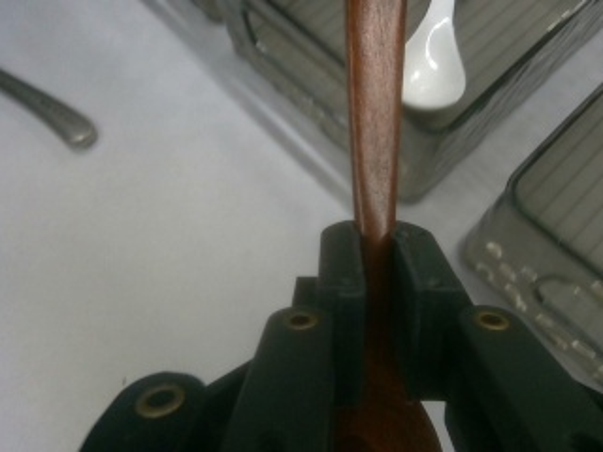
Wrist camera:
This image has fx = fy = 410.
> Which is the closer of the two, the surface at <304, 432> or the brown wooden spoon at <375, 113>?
Between the surface at <304, 432> and the brown wooden spoon at <375, 113>, the lens is nearest to the surface at <304, 432>.
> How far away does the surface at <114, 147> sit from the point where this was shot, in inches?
The surface at <114, 147> lies at roughly 9.6 inches from the camera.
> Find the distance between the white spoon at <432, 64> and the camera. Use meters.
The camera is separated from the white spoon at <432, 64> by 0.220 meters.
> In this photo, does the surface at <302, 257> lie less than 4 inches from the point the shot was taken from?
nope
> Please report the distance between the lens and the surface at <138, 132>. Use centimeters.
Seen from the camera, the surface at <138, 132> lies at a depth of 24.5 centimeters.
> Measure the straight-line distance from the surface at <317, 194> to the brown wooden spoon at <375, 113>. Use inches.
The distance separating the surface at <317, 194> and the brown wooden spoon at <375, 113> is roughly 5.4 inches.
